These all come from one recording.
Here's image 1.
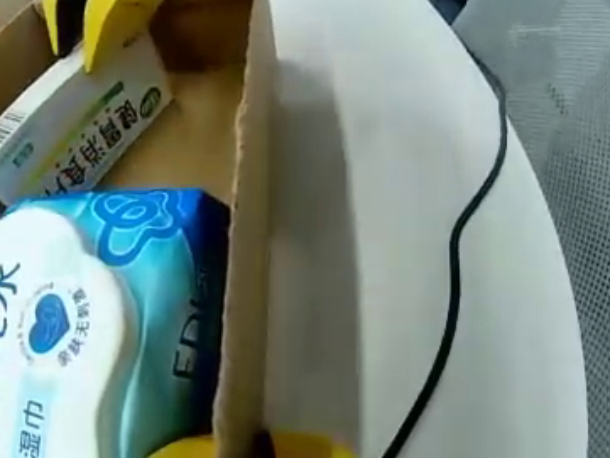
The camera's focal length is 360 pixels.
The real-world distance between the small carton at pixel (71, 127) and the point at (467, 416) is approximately 0.206 m.
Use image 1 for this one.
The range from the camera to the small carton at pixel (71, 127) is 0.132 m.
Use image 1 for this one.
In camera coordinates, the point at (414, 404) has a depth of 0.115 m.
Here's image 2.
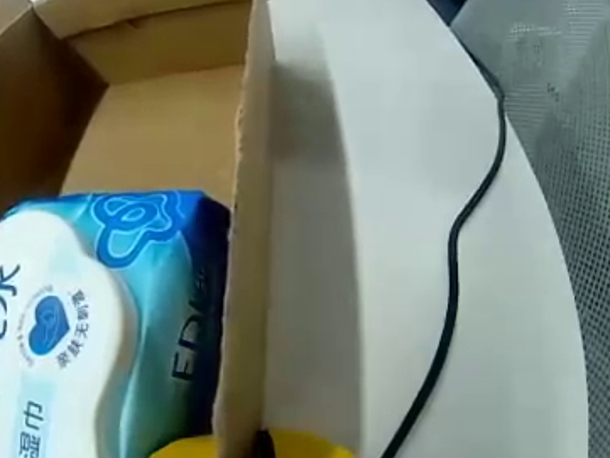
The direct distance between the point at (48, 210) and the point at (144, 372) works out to 0.069 m.
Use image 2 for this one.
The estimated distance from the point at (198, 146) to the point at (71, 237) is 0.108 m.
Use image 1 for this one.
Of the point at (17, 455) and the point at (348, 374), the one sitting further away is the point at (348, 374).
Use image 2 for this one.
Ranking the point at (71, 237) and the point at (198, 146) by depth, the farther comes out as the point at (198, 146).
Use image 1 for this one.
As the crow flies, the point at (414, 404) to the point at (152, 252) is 0.104 m.
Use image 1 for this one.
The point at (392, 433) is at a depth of 0.112 m.
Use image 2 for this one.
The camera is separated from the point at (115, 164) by 0.177 m.
